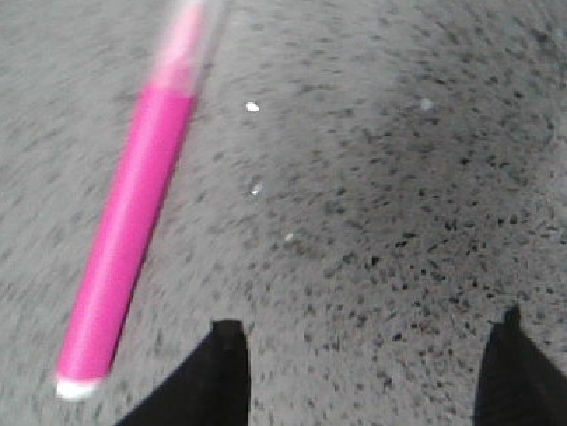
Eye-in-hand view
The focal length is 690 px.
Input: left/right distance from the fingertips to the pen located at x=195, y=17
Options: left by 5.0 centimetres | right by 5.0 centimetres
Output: left by 5.0 centimetres
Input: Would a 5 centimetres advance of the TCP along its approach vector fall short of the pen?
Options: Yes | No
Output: Yes
